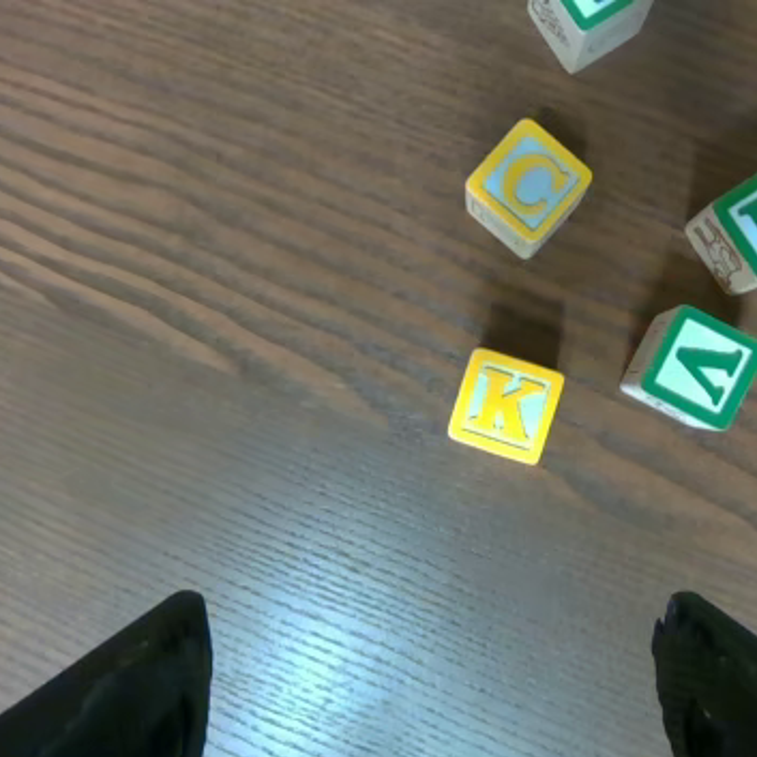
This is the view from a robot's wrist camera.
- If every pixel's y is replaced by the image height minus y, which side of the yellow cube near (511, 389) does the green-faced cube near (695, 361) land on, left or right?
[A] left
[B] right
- B
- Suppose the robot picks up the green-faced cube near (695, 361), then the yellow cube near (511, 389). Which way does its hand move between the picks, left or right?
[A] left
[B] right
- A
